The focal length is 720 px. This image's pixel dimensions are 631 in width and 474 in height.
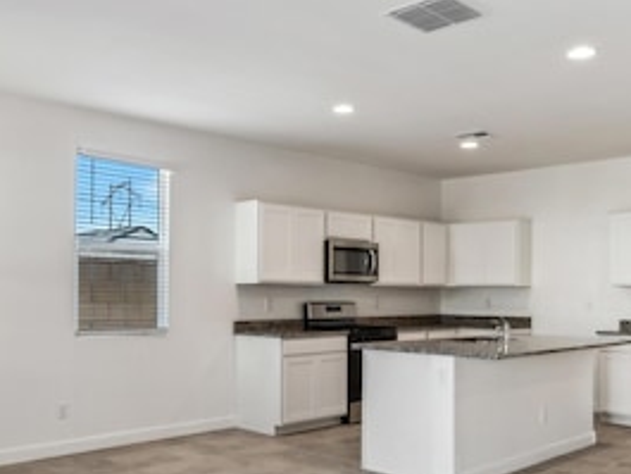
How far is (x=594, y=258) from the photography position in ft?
25.5

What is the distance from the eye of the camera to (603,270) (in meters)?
7.66

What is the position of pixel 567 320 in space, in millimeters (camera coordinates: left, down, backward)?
(-2697, 926, -7879)

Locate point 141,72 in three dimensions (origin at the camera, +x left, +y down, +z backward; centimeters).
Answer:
(114, -105, -472)

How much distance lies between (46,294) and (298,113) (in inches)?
95.2

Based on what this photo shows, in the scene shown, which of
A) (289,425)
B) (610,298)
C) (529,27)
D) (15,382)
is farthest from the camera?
(610,298)

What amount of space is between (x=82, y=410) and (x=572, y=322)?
5.19 m

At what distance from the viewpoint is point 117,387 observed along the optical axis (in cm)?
569

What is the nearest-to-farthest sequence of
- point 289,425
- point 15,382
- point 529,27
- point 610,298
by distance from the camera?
point 529,27 < point 15,382 < point 289,425 < point 610,298

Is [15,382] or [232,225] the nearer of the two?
[15,382]

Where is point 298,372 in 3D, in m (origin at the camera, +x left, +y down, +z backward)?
(0.16, 1.24, -6.40)

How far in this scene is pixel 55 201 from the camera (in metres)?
5.42

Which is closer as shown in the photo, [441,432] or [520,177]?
[441,432]

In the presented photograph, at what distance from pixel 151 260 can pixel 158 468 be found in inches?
72.2

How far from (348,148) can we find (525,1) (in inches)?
142

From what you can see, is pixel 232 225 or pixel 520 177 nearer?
pixel 232 225

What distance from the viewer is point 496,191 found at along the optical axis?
8.68 m

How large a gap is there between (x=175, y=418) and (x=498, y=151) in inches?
160

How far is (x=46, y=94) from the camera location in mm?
5205

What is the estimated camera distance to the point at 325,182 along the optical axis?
761 cm

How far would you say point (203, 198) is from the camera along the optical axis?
643 centimetres

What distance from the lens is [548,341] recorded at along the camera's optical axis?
17.9ft

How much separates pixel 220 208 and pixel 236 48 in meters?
2.44
